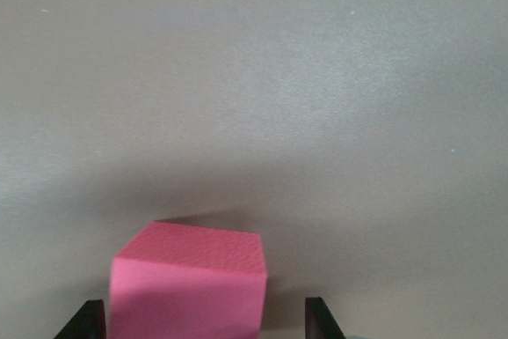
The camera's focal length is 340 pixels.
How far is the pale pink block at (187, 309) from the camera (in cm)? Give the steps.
Real size: about 5.8 cm
Opposite edges: (110, 303), (261, 315)
Size in the image = sqrt((261 - 110)^2 + (315 - 303)^2) = 151 px
Depth = focal length * real size / size in the image = 340 * 5.8 / 151 = 13.1 cm
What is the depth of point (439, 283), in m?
0.182
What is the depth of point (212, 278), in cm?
12.8
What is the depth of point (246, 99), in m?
0.175
